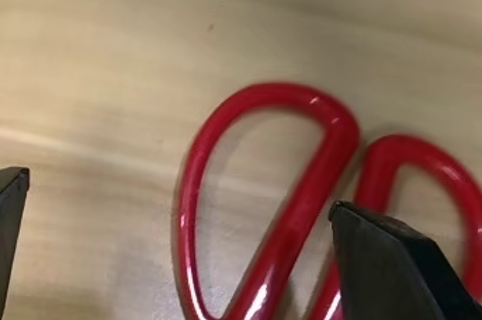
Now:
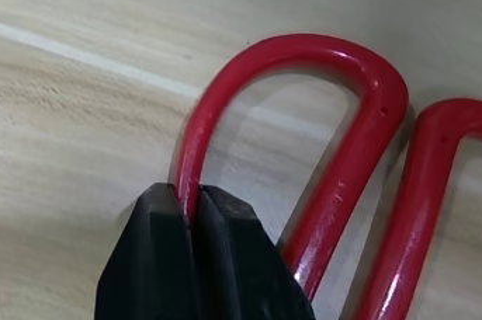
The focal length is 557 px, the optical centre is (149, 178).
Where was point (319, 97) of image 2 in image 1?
[271, 163]
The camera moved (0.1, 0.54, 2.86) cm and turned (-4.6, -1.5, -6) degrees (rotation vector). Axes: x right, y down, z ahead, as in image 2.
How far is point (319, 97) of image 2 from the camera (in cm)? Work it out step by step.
Same point in image 1: (271, 163)
Lens distortion: small
With the camera's turn undone = (271, 163) rotated by (4.6, 1.5, 6) degrees = (290, 132)
Disparity in y = 132 - 97 = 35 px
Pixels from centre = 132 - 178 = -46 px
Depth = (focal length × move down - pixels from centre × move ahead) / disparity = (557 × 0.54 - (-46) × 2.86) / 35 = (300.78 - (-131.56)) / 35 = 432.34 / 35 = 12.4 cm
